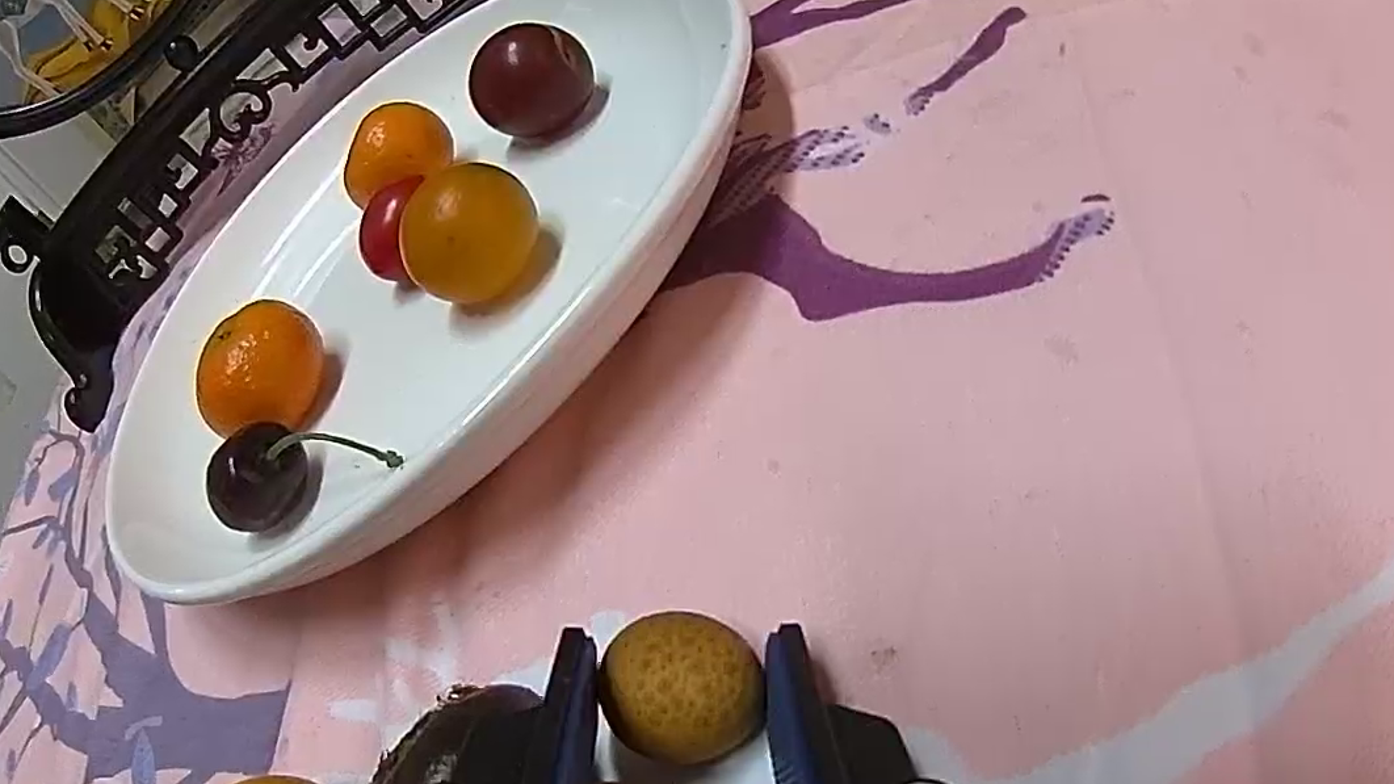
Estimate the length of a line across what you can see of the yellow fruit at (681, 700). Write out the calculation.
True span ≈ 2.3 cm
Edges: (681, 612), (681, 763)
Span in pixels = 763 − 612 = 151 px
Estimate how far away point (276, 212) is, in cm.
30.5
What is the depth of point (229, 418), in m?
0.212
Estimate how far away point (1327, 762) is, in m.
0.076
